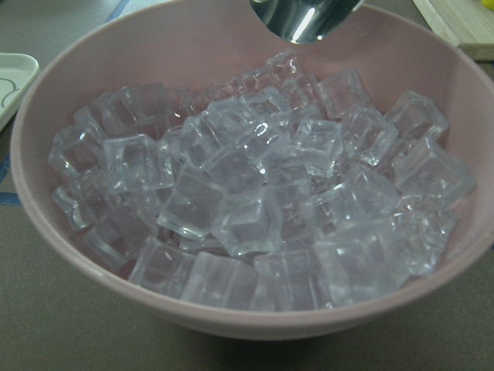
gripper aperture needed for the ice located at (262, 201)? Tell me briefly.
Somewhere near 1.3 inches.

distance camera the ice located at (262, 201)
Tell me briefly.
Its depth is about 6.4 inches.

